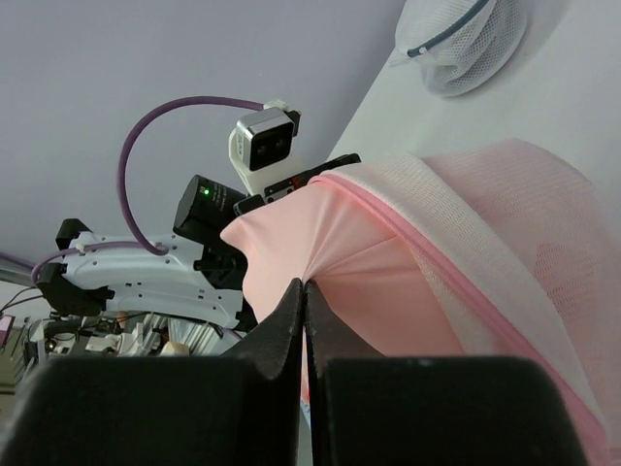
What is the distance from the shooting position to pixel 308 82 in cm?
81.4

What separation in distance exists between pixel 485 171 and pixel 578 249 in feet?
0.192

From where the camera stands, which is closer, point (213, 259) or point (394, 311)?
point (394, 311)

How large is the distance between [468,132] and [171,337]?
1119 millimetres

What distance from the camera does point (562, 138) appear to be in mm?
435

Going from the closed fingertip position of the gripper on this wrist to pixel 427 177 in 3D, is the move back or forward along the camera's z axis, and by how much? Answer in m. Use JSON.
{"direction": "forward", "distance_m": 0.023}

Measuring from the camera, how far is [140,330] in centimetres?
135.2

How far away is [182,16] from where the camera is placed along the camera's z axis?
2.223 feet

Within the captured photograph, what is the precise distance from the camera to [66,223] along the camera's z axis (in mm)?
491

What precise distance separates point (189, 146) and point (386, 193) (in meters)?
0.711

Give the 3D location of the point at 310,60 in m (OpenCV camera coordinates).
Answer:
(0.003, -0.363, 0.793)

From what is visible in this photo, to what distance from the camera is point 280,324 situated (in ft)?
0.322

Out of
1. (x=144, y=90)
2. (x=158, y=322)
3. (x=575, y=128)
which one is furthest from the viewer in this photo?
(x=158, y=322)

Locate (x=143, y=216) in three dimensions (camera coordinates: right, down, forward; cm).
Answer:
(-36.5, -3.7, 83.4)

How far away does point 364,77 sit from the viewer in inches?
33.54

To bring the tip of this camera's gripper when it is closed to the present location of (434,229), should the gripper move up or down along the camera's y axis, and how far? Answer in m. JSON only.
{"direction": "up", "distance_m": 0.022}

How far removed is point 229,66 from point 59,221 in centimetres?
47.3

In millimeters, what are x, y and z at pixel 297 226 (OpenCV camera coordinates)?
(-5, -3, 175)

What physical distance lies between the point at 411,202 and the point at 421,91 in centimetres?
58.1

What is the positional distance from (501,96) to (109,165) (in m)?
0.710

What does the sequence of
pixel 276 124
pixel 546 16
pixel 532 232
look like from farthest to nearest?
pixel 546 16 > pixel 276 124 > pixel 532 232

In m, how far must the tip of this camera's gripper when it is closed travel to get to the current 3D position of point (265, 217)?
0.058

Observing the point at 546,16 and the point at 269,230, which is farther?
the point at 546,16

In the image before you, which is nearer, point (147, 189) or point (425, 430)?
point (425, 430)

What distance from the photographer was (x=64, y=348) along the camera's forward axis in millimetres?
872

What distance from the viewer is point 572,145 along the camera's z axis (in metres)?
0.422

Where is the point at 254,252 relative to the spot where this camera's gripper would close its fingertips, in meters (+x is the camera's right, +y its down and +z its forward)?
(-0.025, -0.011, 0.039)
